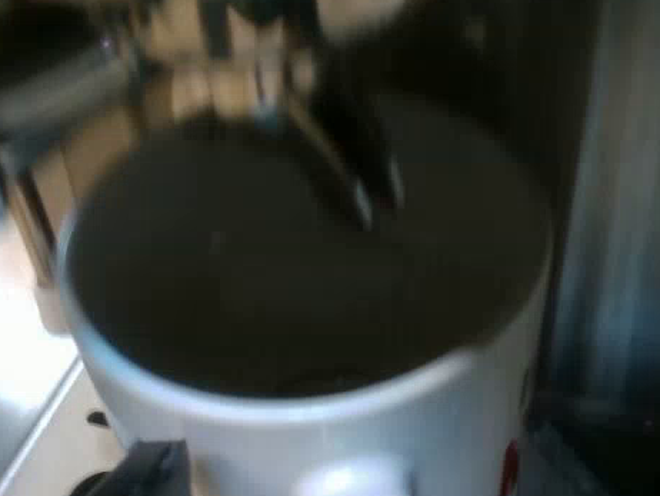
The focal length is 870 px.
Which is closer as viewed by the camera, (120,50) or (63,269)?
(120,50)

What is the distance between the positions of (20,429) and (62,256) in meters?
0.117

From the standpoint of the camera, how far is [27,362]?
0.260m

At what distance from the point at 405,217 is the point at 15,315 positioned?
0.251 m

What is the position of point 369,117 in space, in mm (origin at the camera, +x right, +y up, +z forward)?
(6, 20, 133)

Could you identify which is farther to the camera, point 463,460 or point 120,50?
point 463,460

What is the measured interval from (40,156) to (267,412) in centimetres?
4.5

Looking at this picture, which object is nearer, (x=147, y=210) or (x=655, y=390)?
(x=147, y=210)

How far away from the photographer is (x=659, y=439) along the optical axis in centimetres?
21.9

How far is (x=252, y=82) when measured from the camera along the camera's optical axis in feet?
0.397

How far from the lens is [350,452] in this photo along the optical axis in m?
0.123

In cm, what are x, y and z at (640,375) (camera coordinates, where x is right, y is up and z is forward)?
(7.6, -3.1, 21.2)

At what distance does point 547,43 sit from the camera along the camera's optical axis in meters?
0.160

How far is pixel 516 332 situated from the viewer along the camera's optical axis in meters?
0.131

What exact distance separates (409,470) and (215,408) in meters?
0.031

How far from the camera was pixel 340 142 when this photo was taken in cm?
13.1

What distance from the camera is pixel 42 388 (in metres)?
0.251
